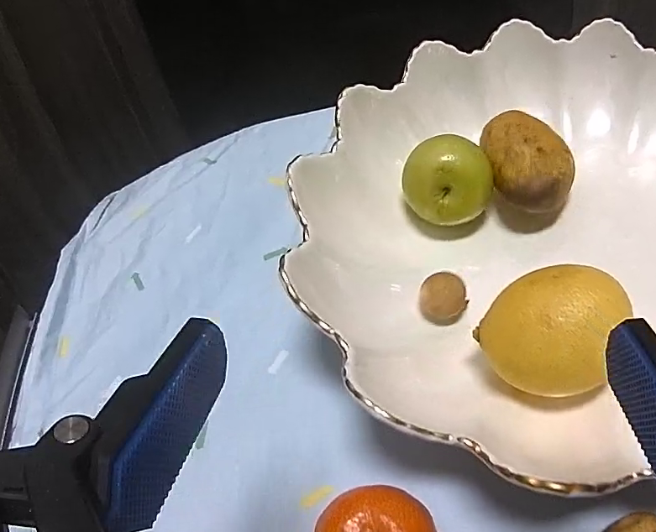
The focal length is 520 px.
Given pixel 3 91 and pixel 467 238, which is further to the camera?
pixel 3 91

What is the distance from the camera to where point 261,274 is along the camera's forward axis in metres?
0.30

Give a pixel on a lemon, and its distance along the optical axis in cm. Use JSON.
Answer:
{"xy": [554, 328], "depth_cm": 17.2}

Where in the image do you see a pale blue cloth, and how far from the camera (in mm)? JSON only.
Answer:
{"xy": [153, 251], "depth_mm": 326}

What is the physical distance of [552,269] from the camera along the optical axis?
18.7 cm

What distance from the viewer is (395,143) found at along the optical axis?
283 millimetres

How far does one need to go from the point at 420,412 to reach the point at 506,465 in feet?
0.13

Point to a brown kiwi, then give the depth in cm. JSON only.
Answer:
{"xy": [527, 163], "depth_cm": 25.0}

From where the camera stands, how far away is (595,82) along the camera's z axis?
0.28m

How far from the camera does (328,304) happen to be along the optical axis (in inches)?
8.19

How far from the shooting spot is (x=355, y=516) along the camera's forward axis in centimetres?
17.0

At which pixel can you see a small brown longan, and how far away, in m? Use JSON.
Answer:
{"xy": [443, 299], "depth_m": 0.235}

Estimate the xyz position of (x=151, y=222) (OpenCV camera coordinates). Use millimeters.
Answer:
(-124, -26, 345)

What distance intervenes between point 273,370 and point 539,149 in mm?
180

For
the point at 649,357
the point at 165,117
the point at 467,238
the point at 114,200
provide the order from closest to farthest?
the point at 649,357, the point at 467,238, the point at 114,200, the point at 165,117

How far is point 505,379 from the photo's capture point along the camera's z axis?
0.639 feet

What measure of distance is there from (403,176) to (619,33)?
17.6 cm

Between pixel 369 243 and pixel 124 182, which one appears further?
pixel 124 182

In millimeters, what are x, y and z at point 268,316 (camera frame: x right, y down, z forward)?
(-32, 28, 277)

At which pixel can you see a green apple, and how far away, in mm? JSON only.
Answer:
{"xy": [447, 179], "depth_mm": 249}

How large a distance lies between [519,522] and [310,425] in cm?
10.1

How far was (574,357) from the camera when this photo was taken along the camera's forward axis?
171mm
